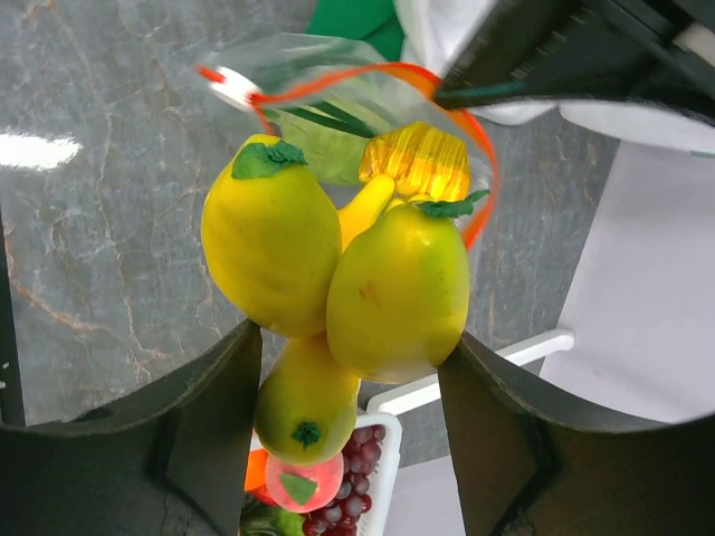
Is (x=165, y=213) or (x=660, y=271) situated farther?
(x=660, y=271)

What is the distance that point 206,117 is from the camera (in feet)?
1.200

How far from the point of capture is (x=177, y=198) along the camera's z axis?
379mm

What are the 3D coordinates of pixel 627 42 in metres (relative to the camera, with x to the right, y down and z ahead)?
(0.102, -0.085, 0.161)

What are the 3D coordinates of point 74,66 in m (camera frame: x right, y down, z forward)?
(-0.205, -0.148, 0.314)

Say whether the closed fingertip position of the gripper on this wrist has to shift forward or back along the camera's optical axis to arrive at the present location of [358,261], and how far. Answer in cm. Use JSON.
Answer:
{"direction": "back", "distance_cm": 3.7}

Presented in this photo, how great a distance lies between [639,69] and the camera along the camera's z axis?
6.56 inches

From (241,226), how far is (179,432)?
51 millimetres

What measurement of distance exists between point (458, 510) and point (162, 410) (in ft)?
2.288

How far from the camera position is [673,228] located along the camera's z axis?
0.563 m

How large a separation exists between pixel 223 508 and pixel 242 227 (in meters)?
0.067

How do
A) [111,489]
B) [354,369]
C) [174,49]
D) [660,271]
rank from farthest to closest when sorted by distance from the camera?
[660,271] > [174,49] > [354,369] > [111,489]

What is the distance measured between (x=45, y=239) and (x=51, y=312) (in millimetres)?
65

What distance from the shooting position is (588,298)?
2.203ft

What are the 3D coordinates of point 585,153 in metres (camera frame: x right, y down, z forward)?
(0.312, -0.157, 0.588)

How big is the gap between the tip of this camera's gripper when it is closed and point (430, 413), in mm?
544

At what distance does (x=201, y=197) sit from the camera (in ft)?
1.275

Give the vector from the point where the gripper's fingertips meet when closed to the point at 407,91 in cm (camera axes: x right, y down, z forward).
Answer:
(2.8, -10.9, 6.8)

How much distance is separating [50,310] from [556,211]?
59.9cm

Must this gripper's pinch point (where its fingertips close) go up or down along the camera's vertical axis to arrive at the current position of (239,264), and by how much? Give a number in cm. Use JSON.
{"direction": "up", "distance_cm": 2.2}

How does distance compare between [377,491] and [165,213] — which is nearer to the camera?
[165,213]

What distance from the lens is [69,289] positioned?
0.368 meters

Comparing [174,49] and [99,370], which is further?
[99,370]

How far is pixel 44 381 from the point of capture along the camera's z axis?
38.6 centimetres

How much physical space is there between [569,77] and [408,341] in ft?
0.465

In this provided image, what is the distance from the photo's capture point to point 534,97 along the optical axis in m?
0.192

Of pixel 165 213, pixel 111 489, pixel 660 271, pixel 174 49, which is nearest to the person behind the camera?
pixel 111 489
